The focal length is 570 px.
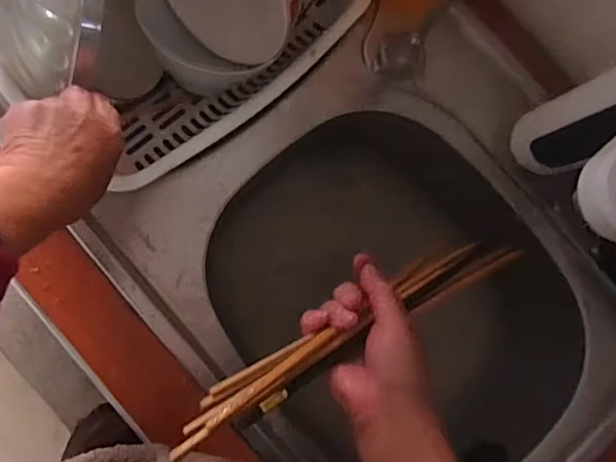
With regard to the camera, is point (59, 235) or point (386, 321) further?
point (59, 235)

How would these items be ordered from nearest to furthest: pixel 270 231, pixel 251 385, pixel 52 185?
pixel 52 185 < pixel 251 385 < pixel 270 231

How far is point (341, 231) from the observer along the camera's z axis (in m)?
0.665

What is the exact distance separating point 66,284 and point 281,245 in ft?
0.816

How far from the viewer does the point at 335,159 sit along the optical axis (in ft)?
2.132

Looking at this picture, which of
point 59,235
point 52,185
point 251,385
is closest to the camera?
point 52,185

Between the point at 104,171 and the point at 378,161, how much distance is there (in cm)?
35.7

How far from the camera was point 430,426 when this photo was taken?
1.238ft

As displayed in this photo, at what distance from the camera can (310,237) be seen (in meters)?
0.652

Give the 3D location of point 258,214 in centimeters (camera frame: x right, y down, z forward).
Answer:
(-5.7, -1.9, 63.1)

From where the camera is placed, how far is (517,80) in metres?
0.540

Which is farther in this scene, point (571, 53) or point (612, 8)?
point (571, 53)

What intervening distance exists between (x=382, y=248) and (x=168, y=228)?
0.908 feet

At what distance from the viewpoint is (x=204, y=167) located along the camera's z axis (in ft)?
1.649

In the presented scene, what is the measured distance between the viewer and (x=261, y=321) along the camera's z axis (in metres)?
0.622

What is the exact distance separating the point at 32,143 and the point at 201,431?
8.37 inches

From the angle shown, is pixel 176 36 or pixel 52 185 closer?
pixel 52 185

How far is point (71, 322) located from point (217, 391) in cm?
15.4

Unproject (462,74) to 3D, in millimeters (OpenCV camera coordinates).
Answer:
(143, -148, 547)

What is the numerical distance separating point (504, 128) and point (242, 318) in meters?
0.323

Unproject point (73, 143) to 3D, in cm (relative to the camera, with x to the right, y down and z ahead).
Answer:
(-15.0, -5.6, 34.6)

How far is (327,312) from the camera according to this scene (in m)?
0.412

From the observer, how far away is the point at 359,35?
53.5 centimetres
